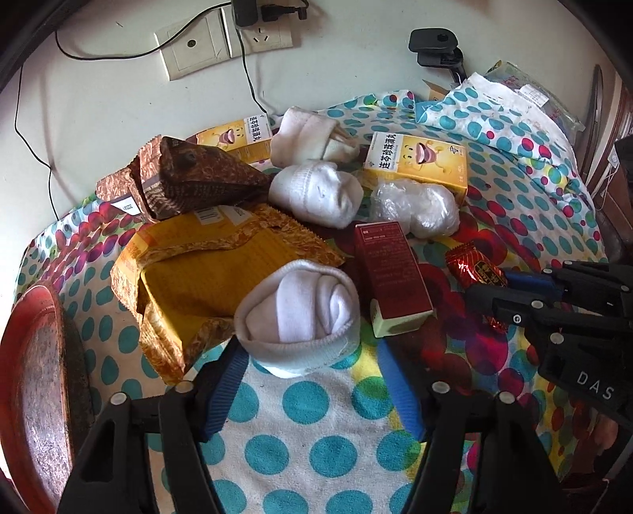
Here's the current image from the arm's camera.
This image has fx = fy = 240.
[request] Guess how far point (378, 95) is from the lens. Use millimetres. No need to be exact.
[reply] 318
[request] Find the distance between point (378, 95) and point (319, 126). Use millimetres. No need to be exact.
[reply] 243
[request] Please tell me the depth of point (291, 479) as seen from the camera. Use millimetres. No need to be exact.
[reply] 93
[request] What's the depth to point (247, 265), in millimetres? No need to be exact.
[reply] 145
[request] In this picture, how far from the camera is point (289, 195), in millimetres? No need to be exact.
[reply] 163
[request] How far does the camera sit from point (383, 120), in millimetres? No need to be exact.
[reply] 289
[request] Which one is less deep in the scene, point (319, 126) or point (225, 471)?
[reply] point (225, 471)
